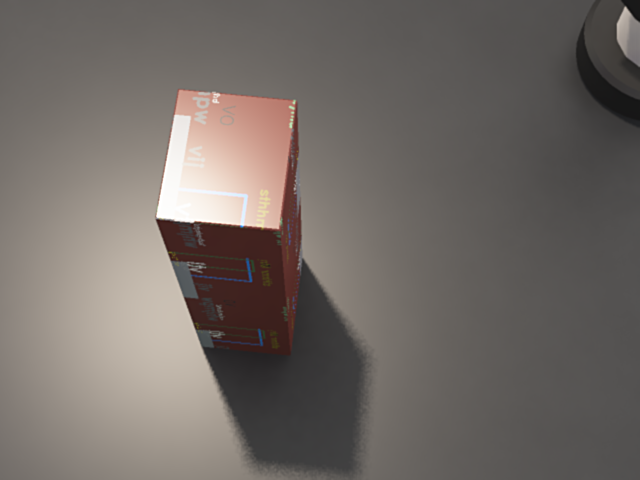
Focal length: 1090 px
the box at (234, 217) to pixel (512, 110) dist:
34 cm
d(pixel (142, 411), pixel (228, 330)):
9 cm
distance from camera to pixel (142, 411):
71 cm
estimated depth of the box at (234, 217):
52 cm
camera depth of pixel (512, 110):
79 cm
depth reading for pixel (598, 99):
79 cm
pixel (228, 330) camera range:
69 cm
